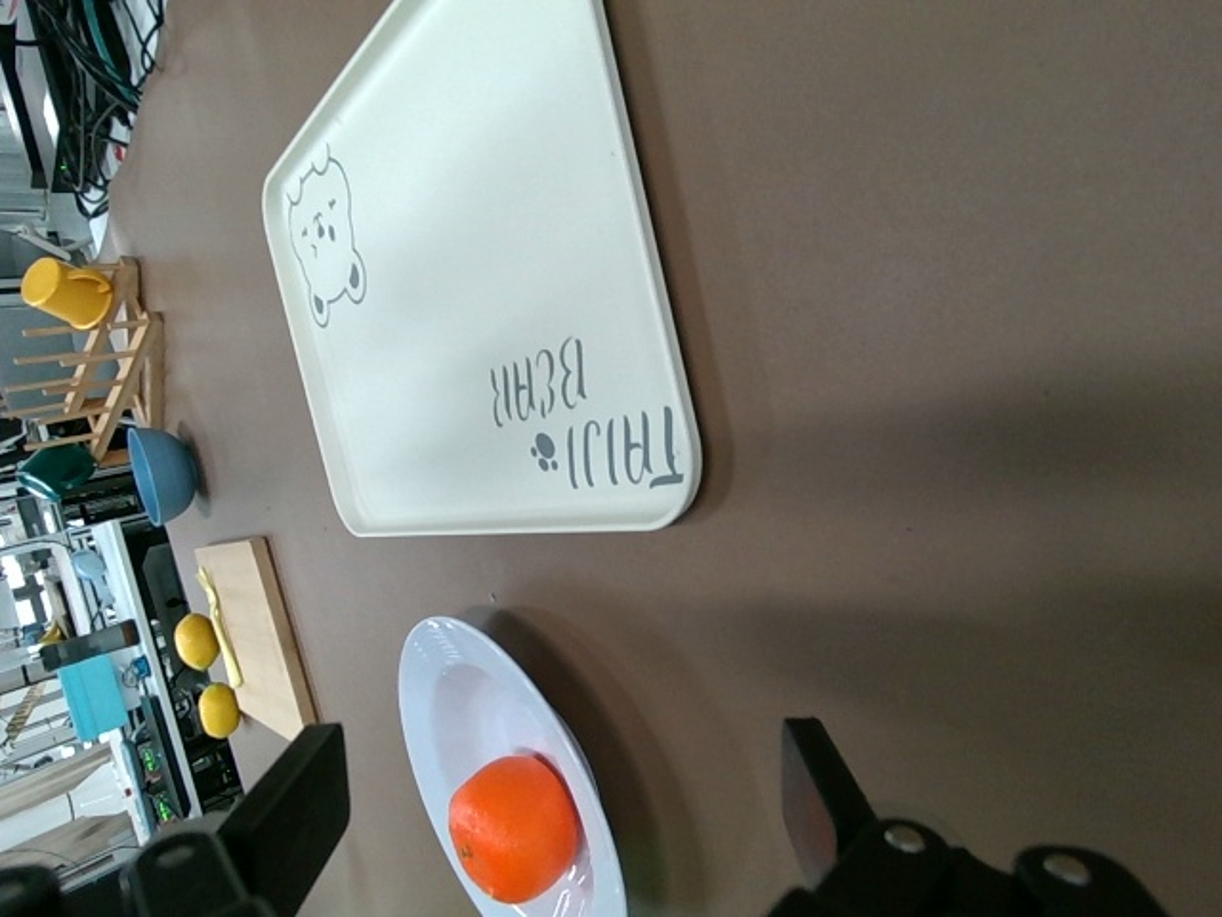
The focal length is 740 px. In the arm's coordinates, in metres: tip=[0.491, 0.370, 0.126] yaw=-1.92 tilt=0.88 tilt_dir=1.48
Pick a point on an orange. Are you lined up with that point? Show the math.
Orange: pixel (516, 826)
Where the gripper would land if lowered vertically: (871, 564)
Gap right in the image ~ -0.151 m
Gap up in the image ~ -0.186 m
Image right, in the arm's axes = (cos(yaw), sin(yaw)) = (cos(-1.92), sin(-1.92)) = (-0.342, -0.940)
Image up, in the arm's axes = (-sin(yaw), cos(yaw)) = (0.940, -0.342)
Move = gap right * image right + gap up * image up = -0.151 * (-0.342, -0.940) + (-0.186) * (0.940, -0.342) = (-0.123, 0.206) m
Goal = tip + move = (0.491, 0.370) + (-0.123, 0.206) = (0.368, 0.576) m
Length of the move = sqrt((-0.123)**2 + 0.206**2) = 0.240 m
Lined up (within 0.02 m)? 0.240 >= 0.02, so no
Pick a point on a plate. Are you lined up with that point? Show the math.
Plate: pixel (472, 711)
Where the gripper would land if lowered vertically: (871, 564)
Gap right in the image ~ -0.242 m
Gap up in the image ~ -0.181 m
Image right, in the arm's axes = (cos(yaw), sin(yaw)) = (cos(-1.92), sin(-1.92)) = (-0.342, -0.940)
Image up, in the arm's axes = (-sin(yaw), cos(yaw)) = (0.940, -0.342)
Move = gap right * image right + gap up * image up = -0.242 * (-0.342, -0.940) + (-0.181) * (0.940, -0.342) = (-0.087, 0.289) m
Goal = tip + move = (0.491, 0.370) + (-0.087, 0.289) = (0.404, 0.659) m
Length of the move = sqrt((-0.087)**2 + 0.289**2) = 0.302 m
Lined up (within 0.02 m)? 0.302 >= 0.02, so no
